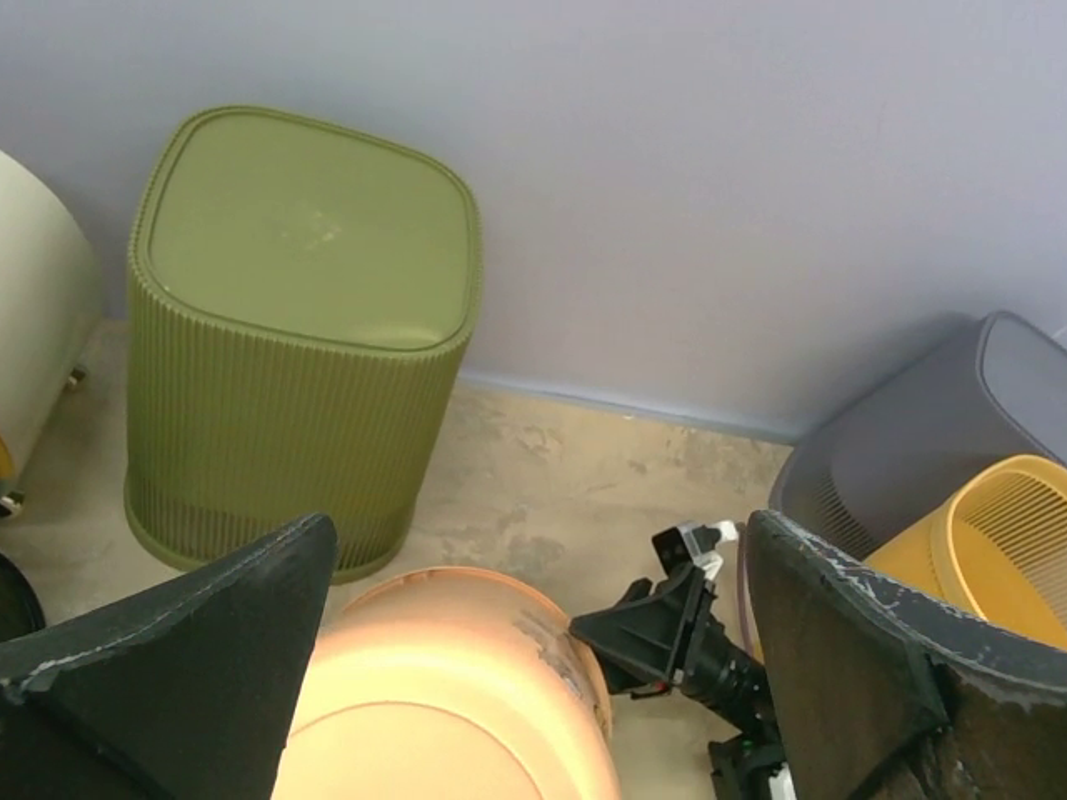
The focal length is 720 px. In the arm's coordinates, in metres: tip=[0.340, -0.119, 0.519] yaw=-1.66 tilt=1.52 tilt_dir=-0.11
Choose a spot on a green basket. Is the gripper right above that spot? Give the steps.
Green basket: at (305, 254)
Where the gripper would land: (361, 750)
Error right in the image ≈ -0.084 m
Error up in the image ≈ 0.266 m
Image right, in the arm's axes = (cos(yaw), sin(yaw)) = (cos(-1.66), sin(-1.66)) = (-0.089, -0.996)
Image up, in the arm's axes = (-sin(yaw), cos(yaw)) = (0.996, -0.089)
Move = error right × image right + error up × image up = -0.084 × (-0.089, -0.996) + 0.266 × (0.996, -0.089) = (0.272, 0.060) m
Target = tip + move = (0.340, -0.119) + (0.272, 0.060) = (0.612, -0.059) m
Distance to move = √(0.272² + 0.060²) = 0.279 m
Lined up (within 0.02 m)? 0.279 ≥ 0.02, so no
